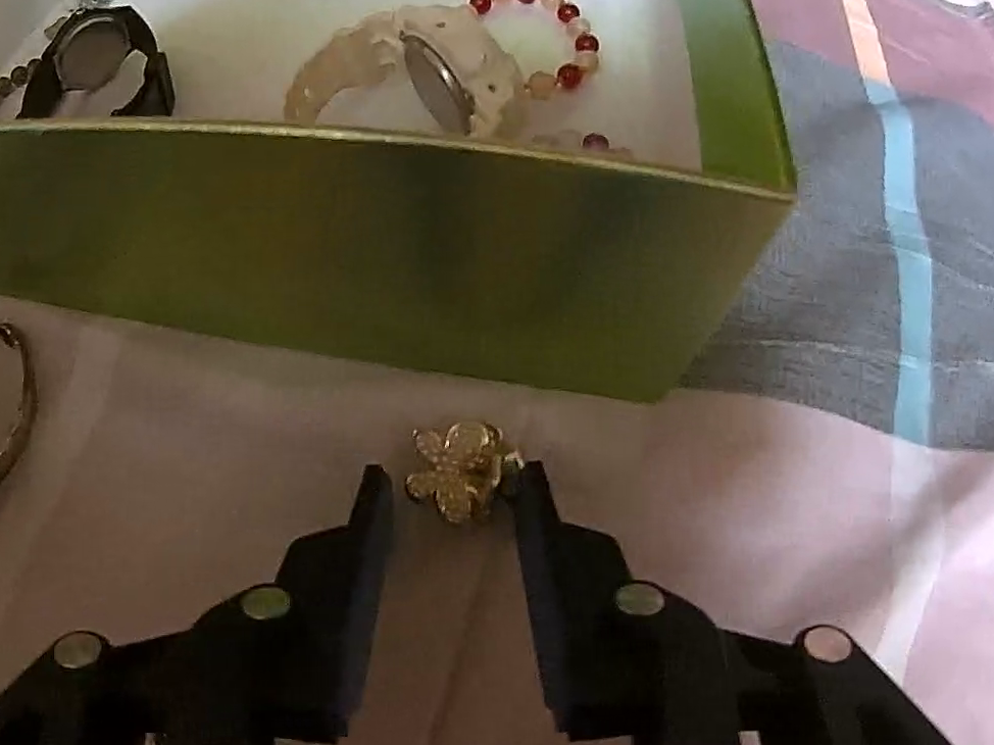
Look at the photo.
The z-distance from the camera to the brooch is 0.122 m.
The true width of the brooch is 0.020 m.
